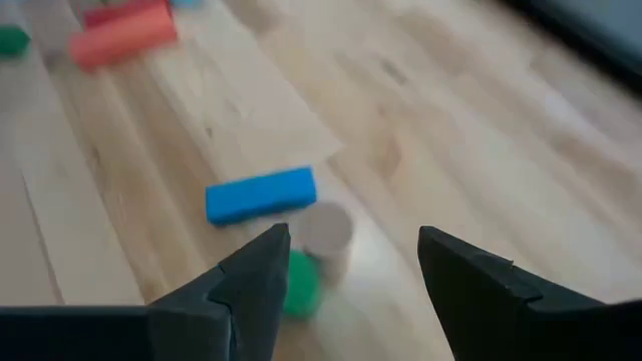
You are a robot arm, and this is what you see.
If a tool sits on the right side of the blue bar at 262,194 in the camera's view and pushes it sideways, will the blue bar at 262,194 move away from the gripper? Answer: Yes.
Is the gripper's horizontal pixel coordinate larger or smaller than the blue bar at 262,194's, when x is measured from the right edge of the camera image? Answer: Smaller.
